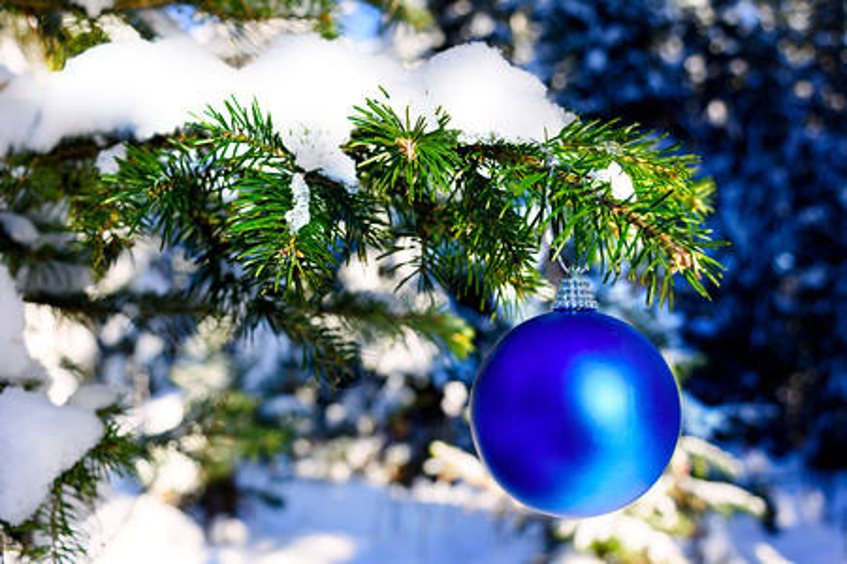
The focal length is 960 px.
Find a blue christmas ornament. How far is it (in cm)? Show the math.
Location: (575, 410)
Edges: (565, 281), (588, 516)
Size in pixels = √((588 - 565)² + (516 - 281)²) = 236 px
True size ≈ 7.1 cm
Distance from the camera = focal length × true size / size in pixels = 960 × 7.1 / 236 = 28.9 cm
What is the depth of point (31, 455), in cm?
31.0
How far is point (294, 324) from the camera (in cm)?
35.8
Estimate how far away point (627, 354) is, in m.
0.290
